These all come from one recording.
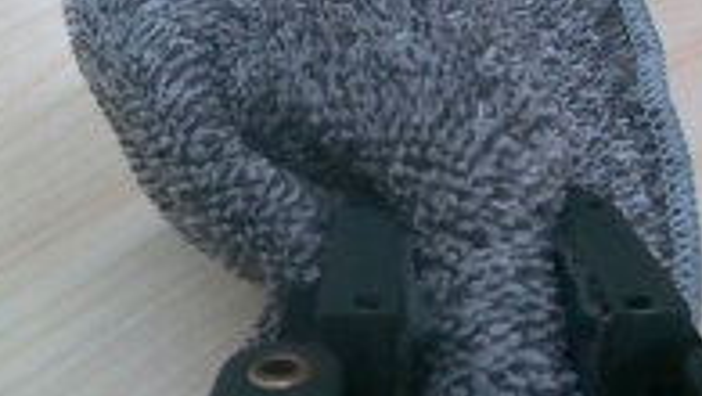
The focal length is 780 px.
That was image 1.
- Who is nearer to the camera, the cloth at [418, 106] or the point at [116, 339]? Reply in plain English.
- Of the point at [116, 339] and the cloth at [418, 106], the one nearer the lens is the cloth at [418, 106].
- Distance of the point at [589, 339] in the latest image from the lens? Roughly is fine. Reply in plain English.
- As far as I can tell, the point at [589, 339] in the latest image is 77 mm from the camera.
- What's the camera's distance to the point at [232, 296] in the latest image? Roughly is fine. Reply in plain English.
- The point at [232, 296] in the latest image sits 173 mm from the camera.
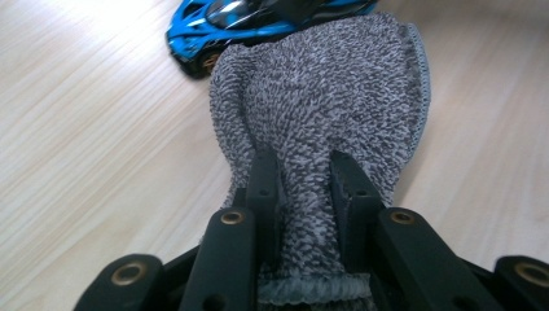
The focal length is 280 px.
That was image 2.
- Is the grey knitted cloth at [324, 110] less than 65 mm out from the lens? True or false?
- False.
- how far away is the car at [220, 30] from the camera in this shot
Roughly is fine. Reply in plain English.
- The car at [220, 30] appears at a camera distance of 185 mm.
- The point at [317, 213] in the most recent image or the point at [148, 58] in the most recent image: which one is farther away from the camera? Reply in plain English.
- For the point at [317, 213] in the most recent image versus the point at [148, 58] in the most recent image, the deeper object is the point at [148, 58] in the most recent image.
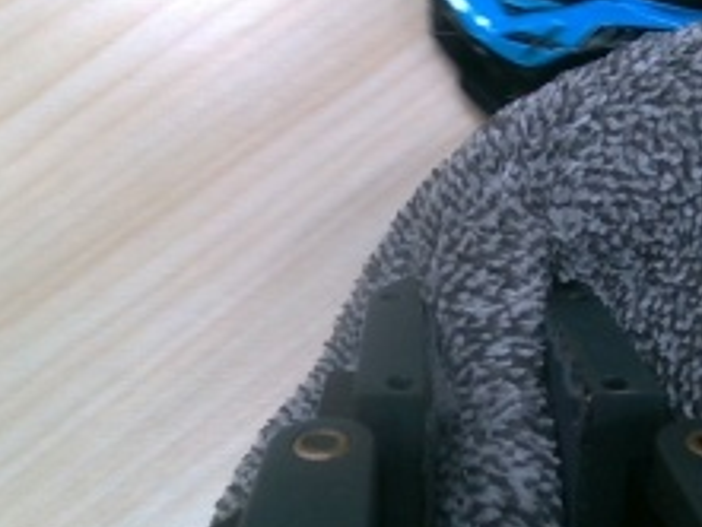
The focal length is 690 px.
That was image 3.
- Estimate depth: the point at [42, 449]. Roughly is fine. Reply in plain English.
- Relative to the camera, the point at [42, 449] sits at a depth of 141 mm.
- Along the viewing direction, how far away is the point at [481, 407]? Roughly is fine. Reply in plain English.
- From where the picture was taken, the point at [481, 407] is about 82 mm away.
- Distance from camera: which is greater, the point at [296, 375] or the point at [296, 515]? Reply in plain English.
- Comparing the point at [296, 375] with the point at [296, 515], the object at greater depth is the point at [296, 375].
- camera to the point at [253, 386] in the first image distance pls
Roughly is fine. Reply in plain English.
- The distance between the lens and the point at [253, 386] in the first image is 69 mm.
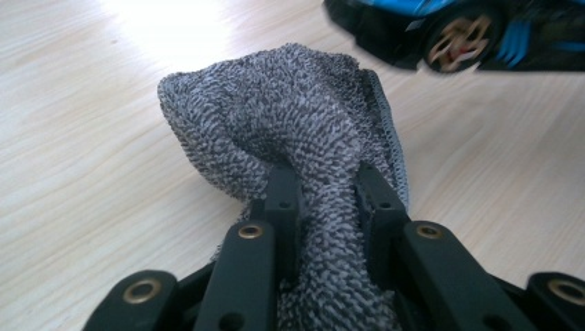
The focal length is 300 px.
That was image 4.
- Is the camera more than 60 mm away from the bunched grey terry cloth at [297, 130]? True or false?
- True.
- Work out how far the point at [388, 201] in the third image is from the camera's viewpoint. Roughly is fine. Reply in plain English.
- The distance between the lens and the point at [388, 201] in the third image is 153 mm.
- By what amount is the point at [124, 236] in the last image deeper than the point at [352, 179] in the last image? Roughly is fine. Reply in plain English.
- The depth gap between the point at [352, 179] in the last image and the farther point at [124, 236] in the last image is 64 mm.
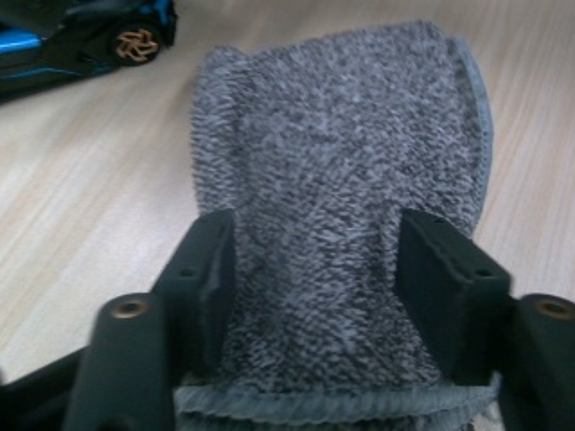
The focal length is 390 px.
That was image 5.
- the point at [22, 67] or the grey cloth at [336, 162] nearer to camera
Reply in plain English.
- The nearer to the camera, of the point at [22, 67] and the grey cloth at [336, 162], is the grey cloth at [336, 162].
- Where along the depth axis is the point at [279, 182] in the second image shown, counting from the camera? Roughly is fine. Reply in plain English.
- In camera coordinates, the point at [279, 182] in the second image shown has a depth of 88 mm.
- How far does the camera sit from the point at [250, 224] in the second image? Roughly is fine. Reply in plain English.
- Measured from the camera, the point at [250, 224] in the second image is 67 mm away.
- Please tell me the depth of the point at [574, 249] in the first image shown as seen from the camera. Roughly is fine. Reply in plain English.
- The picture puts the point at [574, 249] in the first image shown at a depth of 87 mm.
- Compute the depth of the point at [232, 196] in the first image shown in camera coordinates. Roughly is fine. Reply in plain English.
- The z-distance from the camera to the point at [232, 196] in the first image shown is 102 mm.
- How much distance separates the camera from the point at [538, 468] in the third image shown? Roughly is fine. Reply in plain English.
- Looking through the camera, the point at [538, 468] in the third image shown is about 78 mm away.
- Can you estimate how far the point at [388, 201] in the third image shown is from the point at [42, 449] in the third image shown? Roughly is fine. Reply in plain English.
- The actual distance between the point at [42, 449] in the third image shown and the point at [388, 201] in the third image shown is close to 87 mm.
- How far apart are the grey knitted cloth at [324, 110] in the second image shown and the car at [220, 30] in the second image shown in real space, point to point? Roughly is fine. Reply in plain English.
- A string stretched from the grey knitted cloth at [324, 110] in the second image shown to the car at [220, 30] in the second image shown would measure 118 mm.
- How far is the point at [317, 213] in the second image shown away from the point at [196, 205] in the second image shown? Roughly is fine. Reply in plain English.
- The point at [317, 213] in the second image shown and the point at [196, 205] in the second image shown are 97 mm apart.
